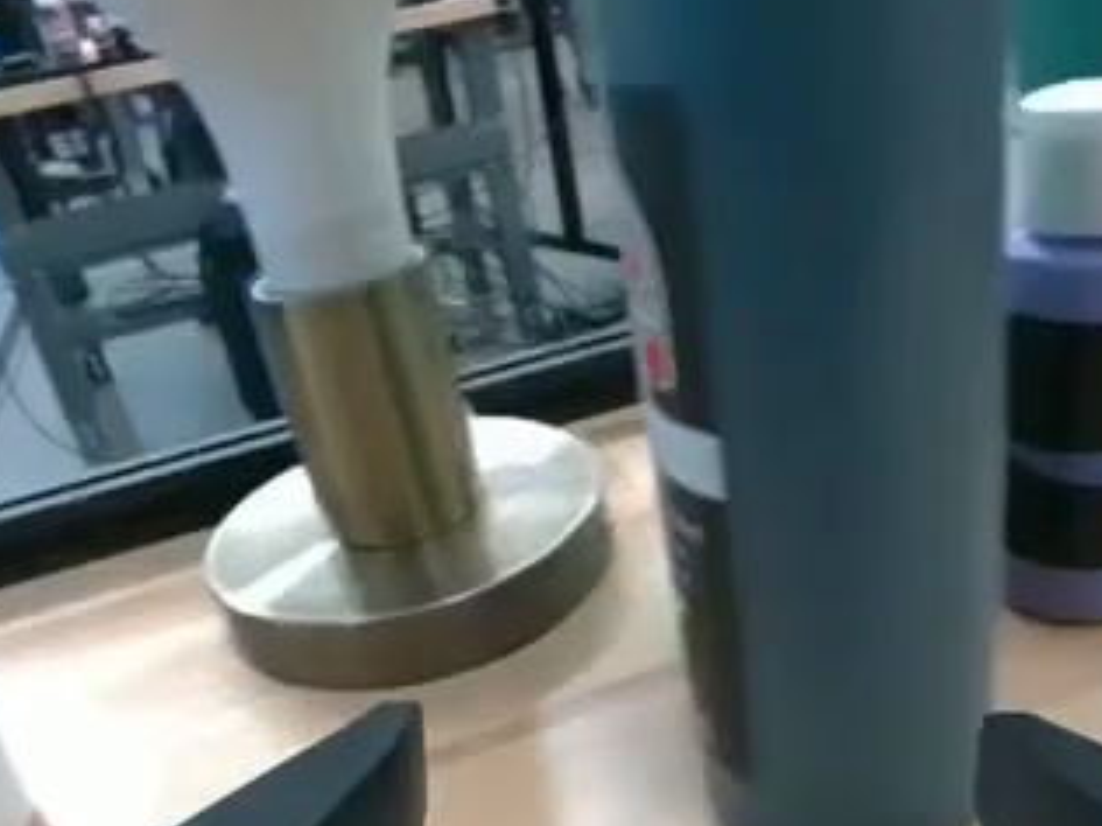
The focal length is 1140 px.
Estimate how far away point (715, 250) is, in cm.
13.4
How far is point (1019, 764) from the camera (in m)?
0.10
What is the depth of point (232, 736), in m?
0.24
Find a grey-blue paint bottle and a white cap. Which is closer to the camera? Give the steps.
Grey-blue paint bottle: pixel (795, 43), depth ≈ 11.9 cm
White cap: pixel (1100, 124), depth ≈ 18.3 cm
Depths: 11.9 < 18.3
Answer: grey-blue paint bottle
